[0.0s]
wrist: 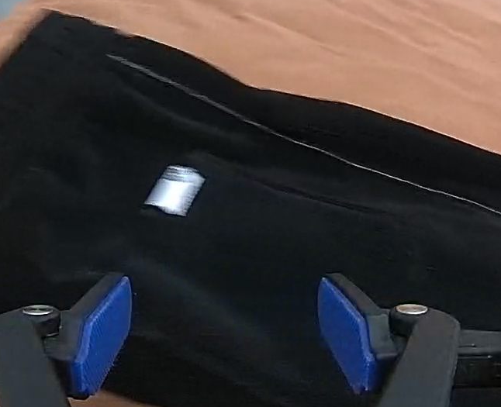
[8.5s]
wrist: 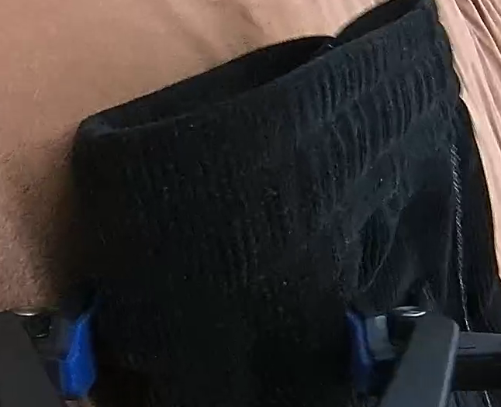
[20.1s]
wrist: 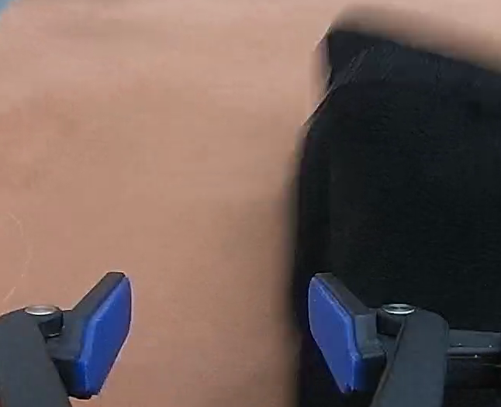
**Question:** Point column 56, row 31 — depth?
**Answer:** The depth is 51.6 centimetres.

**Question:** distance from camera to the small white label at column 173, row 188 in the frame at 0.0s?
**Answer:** It's roughly 34.2 centimetres from the lens.

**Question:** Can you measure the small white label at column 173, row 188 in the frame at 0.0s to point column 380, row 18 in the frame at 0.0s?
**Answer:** ~31.7 centimetres

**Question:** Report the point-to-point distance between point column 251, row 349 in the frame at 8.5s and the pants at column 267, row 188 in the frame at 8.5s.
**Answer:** 3.6 centimetres

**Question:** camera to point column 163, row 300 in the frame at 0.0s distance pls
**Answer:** That's 29.1 centimetres.

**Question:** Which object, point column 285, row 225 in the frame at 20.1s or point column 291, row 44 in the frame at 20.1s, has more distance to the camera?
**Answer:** Farther: point column 291, row 44 in the frame at 20.1s

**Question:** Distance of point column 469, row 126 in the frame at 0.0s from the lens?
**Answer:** 45.6 centimetres.

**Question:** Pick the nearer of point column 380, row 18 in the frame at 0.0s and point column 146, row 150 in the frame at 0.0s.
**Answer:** That would be point column 146, row 150 in the frame at 0.0s.

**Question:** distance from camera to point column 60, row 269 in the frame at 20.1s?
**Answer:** Its depth is about 32.6 centimetres.

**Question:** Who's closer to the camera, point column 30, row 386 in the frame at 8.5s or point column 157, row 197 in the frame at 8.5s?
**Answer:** Point column 30, row 386 in the frame at 8.5s, I think.

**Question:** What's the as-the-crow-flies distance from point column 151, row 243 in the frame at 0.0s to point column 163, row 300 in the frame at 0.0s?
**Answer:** I'd say 3.8 centimetres.

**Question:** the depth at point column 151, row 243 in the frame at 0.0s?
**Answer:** It's about 31.5 centimetres away.

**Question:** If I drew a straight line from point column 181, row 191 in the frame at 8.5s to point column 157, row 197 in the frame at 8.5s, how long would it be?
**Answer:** Somewhere around 0.5 centimetres.

